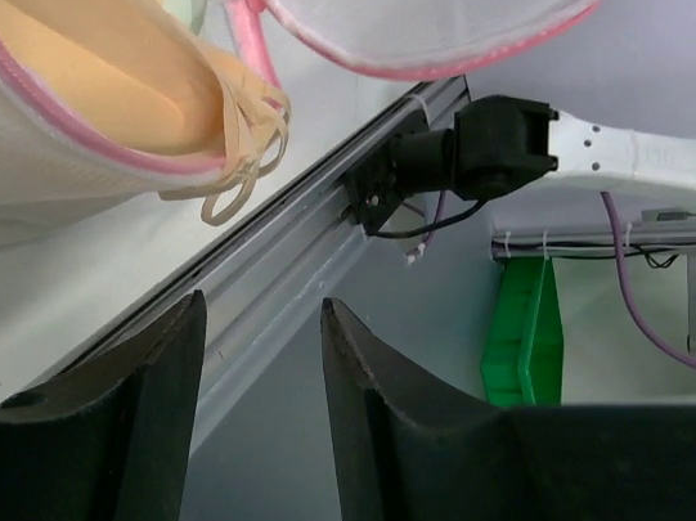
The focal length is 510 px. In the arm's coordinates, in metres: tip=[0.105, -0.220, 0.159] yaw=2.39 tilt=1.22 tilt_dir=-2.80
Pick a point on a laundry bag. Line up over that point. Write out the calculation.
Laundry bag: at (137, 107)
Where the gripper would land: (21, 298)
Offset right in the image ≈ -0.018 m, after correcting for the viewing angle (in raw pixels, the point is right of the landing spot)
Offset up in the image ≈ 0.065 m
Image right, in the arm's axes = (cos(yaw), sin(yaw)) = (cos(2.39), sin(2.39)) = (-0.731, 0.683)
Image up, in the arm's axes = (-sin(yaw), cos(yaw)) = (-0.683, -0.731)
Move = offset right · image right + offset up · image up = -0.018 · (-0.731, 0.683) + 0.065 · (-0.683, -0.731) = (-0.031, -0.060) m
Target = tip + move = (0.105, -0.220) + (-0.031, -0.060) = (0.074, -0.280) m
Distance to move = √((-0.031)² + (-0.060)²) = 0.068 m
Lined up before the move (within 0.02 m)? 0.068 ≥ 0.02, so no
